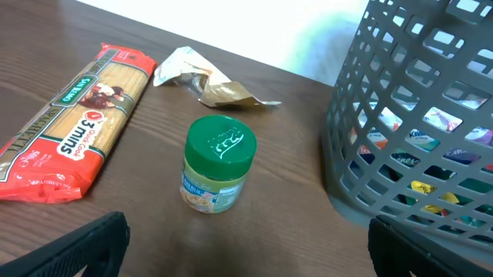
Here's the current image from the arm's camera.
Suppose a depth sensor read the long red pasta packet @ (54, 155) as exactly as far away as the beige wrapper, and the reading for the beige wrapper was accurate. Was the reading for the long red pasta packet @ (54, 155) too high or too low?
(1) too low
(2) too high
(2)
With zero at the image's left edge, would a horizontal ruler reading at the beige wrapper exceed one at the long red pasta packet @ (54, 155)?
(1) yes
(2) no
(1)
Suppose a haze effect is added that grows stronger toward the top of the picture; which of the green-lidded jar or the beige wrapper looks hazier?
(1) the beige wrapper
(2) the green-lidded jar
(1)
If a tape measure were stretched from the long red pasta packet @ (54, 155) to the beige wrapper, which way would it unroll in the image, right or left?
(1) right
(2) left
(1)
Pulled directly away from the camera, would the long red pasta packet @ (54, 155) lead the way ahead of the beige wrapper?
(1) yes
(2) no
(2)
